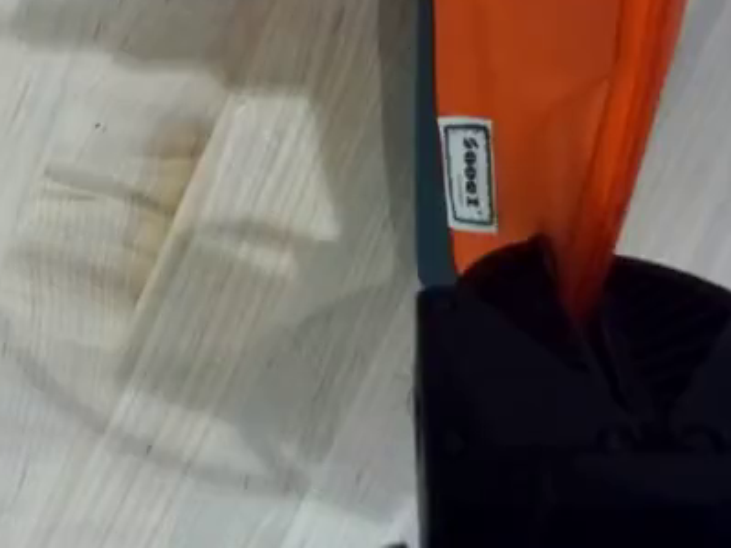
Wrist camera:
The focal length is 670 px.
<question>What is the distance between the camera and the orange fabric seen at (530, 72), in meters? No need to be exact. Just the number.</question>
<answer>0.19</answer>
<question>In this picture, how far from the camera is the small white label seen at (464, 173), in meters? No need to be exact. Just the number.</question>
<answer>0.21</answer>
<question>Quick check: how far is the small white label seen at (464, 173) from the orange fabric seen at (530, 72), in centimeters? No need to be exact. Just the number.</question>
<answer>4</answer>
